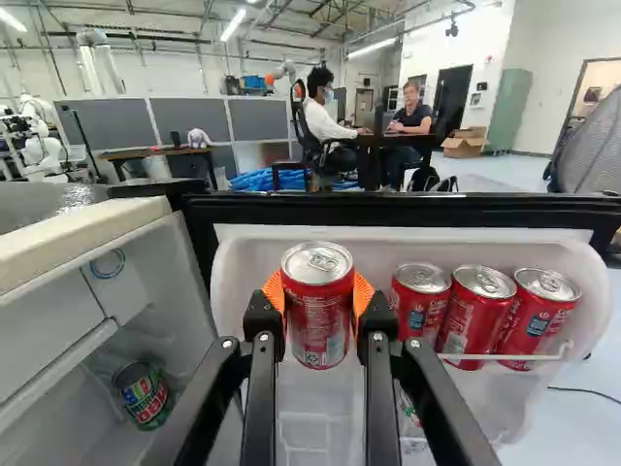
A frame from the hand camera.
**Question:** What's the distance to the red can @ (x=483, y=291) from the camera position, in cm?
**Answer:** About 22 cm from the camera.

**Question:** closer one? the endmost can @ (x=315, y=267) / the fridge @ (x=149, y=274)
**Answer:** The endmost can is in front.

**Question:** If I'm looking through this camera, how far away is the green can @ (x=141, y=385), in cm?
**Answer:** It's 35 cm away.

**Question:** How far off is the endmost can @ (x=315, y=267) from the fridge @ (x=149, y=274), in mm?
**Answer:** Somewhere around 263 mm.

